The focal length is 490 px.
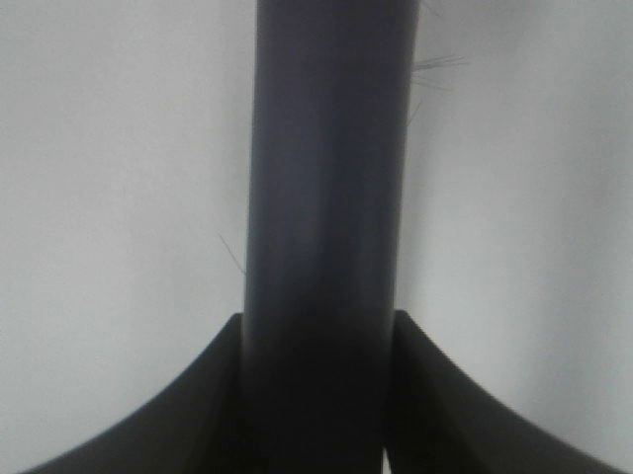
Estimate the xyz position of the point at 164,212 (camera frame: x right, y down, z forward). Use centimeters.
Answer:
(-6.9, -0.3, 22.4)

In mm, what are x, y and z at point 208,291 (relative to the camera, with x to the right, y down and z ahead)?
(-52, 35, 238)

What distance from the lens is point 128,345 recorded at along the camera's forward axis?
244 mm

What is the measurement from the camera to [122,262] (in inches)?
9.07

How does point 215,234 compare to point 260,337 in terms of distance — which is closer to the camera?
point 260,337

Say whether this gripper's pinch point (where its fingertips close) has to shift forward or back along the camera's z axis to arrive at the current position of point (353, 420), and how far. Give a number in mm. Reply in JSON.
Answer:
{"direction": "back", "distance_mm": 29}

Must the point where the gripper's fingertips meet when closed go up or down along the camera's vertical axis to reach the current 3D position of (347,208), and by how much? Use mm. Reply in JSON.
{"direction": "up", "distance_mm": 33}

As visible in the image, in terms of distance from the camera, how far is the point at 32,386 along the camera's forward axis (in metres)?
0.248

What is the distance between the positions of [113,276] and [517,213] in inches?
7.58

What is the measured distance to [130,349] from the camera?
245 millimetres

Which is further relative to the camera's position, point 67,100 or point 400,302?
point 400,302

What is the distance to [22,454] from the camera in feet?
0.855

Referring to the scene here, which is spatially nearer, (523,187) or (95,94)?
(95,94)

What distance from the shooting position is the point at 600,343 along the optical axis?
10.31 inches

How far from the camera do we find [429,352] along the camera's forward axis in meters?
0.096

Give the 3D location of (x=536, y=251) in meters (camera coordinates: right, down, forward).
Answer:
(0.107, 0.015, 0.242)

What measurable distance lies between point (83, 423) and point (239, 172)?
0.513 feet

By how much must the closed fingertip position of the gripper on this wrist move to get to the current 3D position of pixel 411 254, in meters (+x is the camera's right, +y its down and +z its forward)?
(0.046, -0.015, 0.118)

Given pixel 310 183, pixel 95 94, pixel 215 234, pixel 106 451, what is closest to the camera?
pixel 106 451

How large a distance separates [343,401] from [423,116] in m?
0.156

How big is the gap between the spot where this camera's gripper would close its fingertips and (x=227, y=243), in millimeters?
120

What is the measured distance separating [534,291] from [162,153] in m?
0.191

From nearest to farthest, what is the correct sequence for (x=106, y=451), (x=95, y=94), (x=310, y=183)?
(x=106, y=451), (x=310, y=183), (x=95, y=94)

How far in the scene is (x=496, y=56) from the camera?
0.212 m

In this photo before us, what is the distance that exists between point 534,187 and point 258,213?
180mm

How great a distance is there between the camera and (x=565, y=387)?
27.0 centimetres

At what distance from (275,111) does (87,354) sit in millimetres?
206
